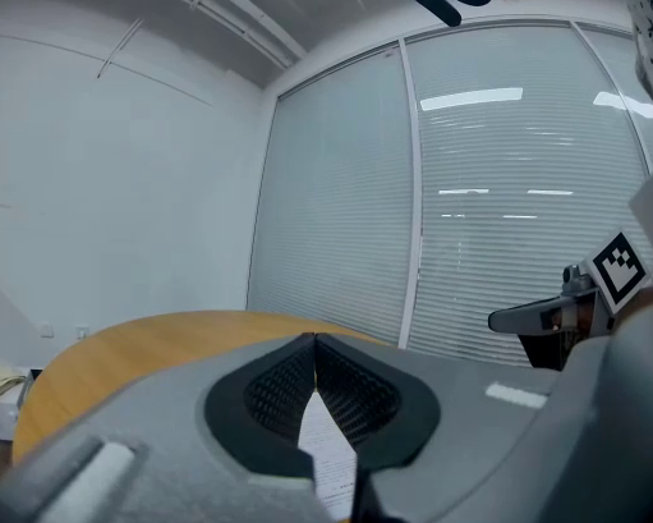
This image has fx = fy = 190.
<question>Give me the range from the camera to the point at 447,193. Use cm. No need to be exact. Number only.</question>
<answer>67</answer>
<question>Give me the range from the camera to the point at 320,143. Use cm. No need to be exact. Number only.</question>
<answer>106</answer>
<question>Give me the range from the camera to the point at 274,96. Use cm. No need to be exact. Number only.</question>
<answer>137</answer>
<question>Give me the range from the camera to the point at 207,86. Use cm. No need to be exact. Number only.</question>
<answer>106</answer>
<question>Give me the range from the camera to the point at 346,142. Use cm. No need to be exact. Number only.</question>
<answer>95</answer>
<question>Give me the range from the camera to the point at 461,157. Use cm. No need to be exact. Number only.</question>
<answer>63</answer>
